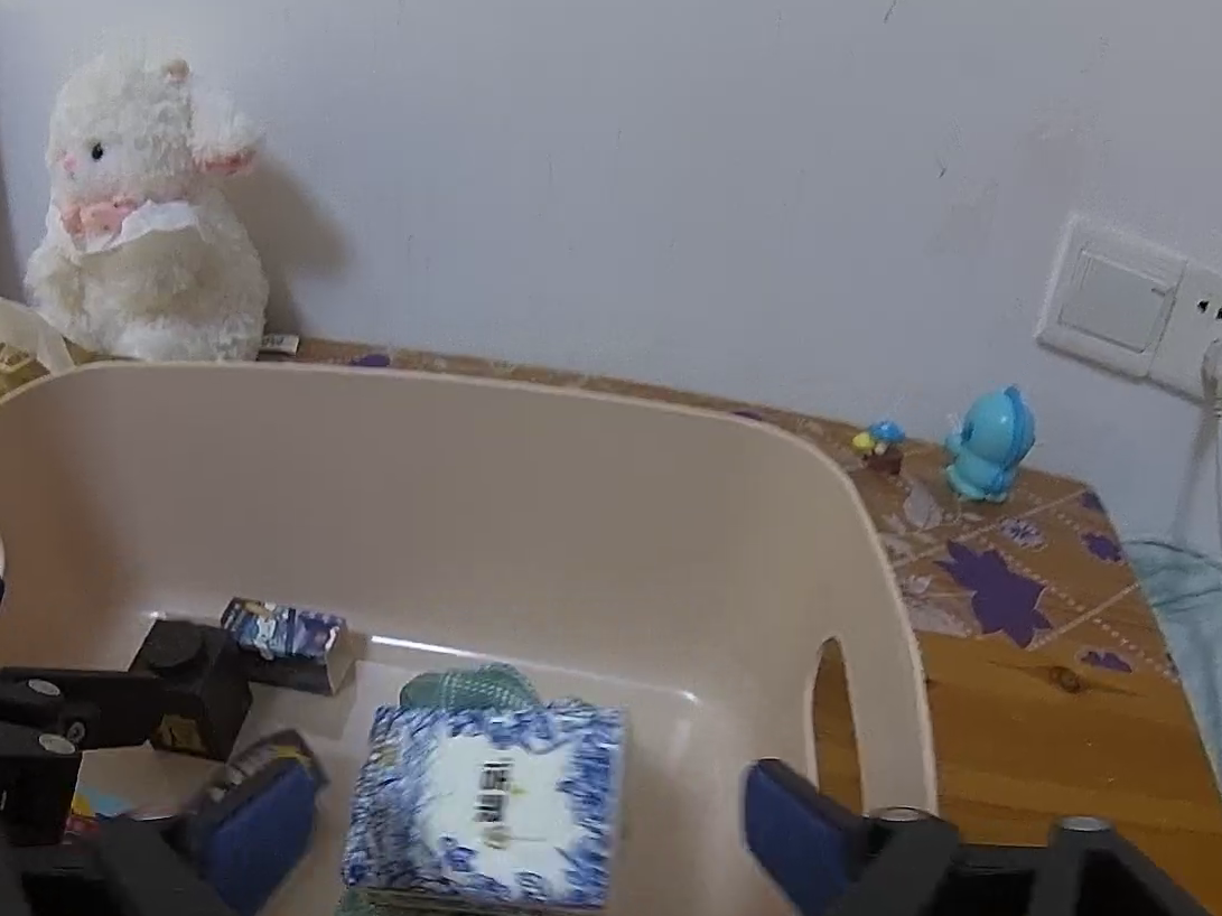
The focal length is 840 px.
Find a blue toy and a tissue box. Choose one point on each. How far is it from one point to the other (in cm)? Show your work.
Blue toy: pixel (991, 441), depth ≈ 42.7 cm
Tissue box: pixel (475, 810), depth ≈ 17.8 cm
Gap in the image plane ≈ 30.3 cm
Depth gap = 42.7 - 17.8 = 24.9 cm
Total distance = √(gap in the image plane² + depth gap²) = √(30.3² + 24.9²) = 39.2 cm
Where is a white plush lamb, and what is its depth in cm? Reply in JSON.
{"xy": [145, 264], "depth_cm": 41.6}
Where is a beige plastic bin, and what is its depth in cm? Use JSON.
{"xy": [661, 562], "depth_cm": 28.5}
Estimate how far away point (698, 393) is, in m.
0.530
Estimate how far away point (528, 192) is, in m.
0.475
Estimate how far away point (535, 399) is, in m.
0.260
